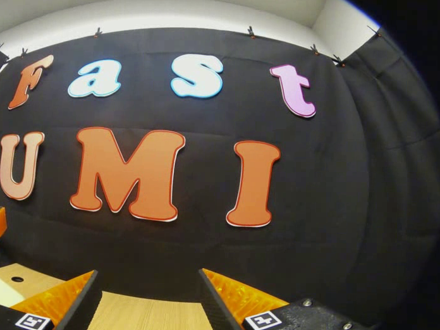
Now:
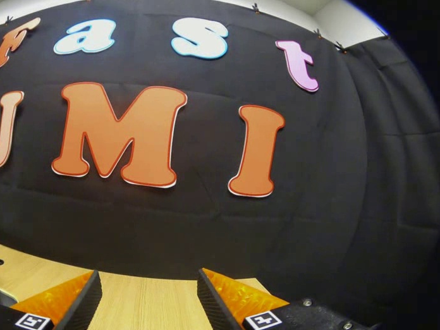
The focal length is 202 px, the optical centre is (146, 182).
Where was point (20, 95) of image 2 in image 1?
[41, 136]
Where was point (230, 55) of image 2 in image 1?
[225, 91]
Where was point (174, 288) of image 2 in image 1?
[178, 310]
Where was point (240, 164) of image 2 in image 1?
[237, 198]
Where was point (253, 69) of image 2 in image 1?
[248, 103]
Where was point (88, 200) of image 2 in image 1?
[102, 231]
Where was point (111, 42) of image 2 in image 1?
[117, 85]
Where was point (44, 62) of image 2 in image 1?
[60, 104]
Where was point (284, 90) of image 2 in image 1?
[279, 121]
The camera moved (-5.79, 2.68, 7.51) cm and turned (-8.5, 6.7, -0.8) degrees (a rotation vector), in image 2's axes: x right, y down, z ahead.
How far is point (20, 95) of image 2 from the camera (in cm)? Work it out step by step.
In image 1: (41, 136)
Lens distortion: too large to triangulate
Estimated depth ≈ 52.5 cm
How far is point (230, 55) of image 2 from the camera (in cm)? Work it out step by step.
In image 1: (225, 91)
Lens distortion: too large to triangulate
Estimated depth ≈ 47.6 cm
